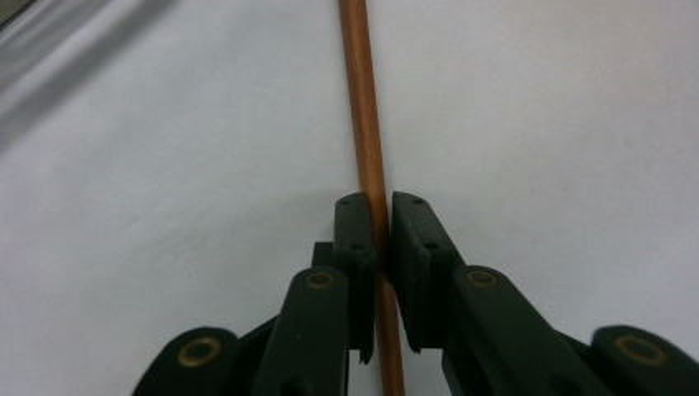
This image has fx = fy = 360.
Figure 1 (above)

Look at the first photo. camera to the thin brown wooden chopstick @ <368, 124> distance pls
0.109 m
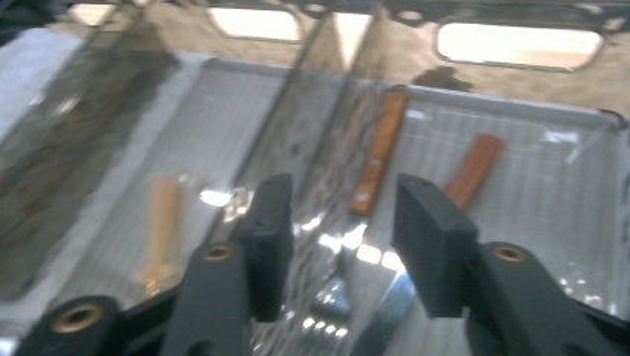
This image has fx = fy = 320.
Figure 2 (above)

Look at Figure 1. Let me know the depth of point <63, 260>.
0.107 m
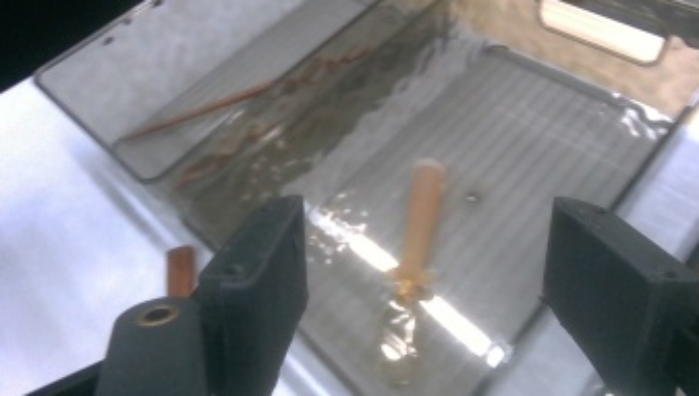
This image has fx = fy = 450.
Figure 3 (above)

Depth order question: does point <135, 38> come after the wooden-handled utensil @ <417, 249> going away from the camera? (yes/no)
yes
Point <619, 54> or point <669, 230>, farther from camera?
point <619, 54>
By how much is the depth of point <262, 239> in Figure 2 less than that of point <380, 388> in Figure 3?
0.155 m
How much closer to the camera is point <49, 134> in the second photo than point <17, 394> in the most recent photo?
0.038 m
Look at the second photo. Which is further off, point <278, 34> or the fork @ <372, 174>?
point <278, 34>
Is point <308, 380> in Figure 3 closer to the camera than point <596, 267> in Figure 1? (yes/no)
no
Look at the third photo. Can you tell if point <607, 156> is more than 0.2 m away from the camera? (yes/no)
yes
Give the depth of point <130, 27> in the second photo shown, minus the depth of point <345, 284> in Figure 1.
0.202 m
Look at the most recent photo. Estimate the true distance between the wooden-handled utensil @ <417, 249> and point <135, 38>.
0.260 m
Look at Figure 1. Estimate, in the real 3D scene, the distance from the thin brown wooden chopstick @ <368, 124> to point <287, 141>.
0.025 m
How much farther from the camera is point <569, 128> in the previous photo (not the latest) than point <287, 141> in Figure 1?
0.098 m
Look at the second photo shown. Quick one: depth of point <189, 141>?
0.277 m
